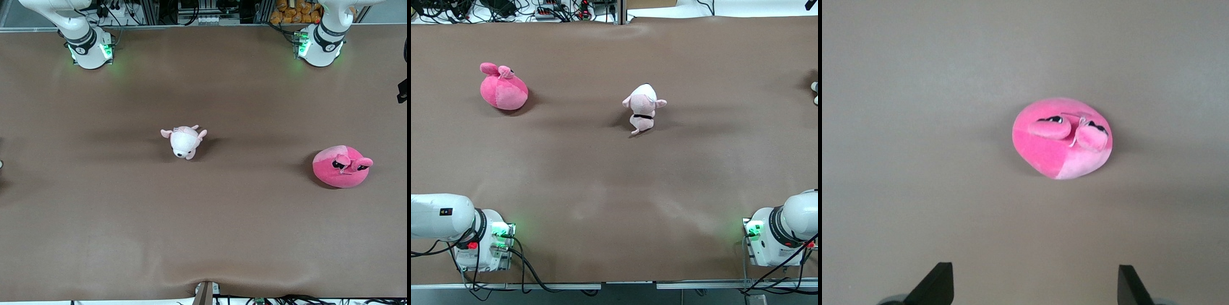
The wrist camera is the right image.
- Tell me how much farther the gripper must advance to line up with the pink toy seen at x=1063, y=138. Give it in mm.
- 256 millimetres
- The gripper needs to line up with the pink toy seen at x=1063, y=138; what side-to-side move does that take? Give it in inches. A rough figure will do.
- 1 inch right
